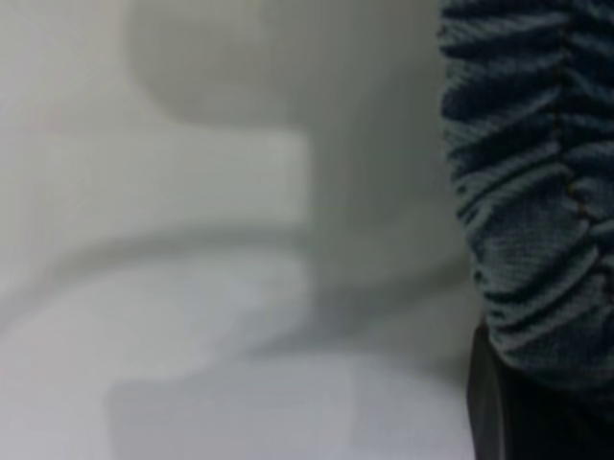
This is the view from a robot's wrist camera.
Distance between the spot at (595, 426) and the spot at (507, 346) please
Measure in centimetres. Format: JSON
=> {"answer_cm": 1.8}
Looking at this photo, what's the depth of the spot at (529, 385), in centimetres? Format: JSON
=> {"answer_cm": 10.2}
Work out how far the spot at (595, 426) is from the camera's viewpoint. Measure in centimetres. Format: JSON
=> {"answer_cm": 9.6}
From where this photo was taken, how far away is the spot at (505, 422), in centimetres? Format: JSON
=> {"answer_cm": 9.2}
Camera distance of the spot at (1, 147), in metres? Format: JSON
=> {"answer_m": 0.105}
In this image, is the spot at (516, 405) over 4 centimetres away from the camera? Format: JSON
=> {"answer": true}
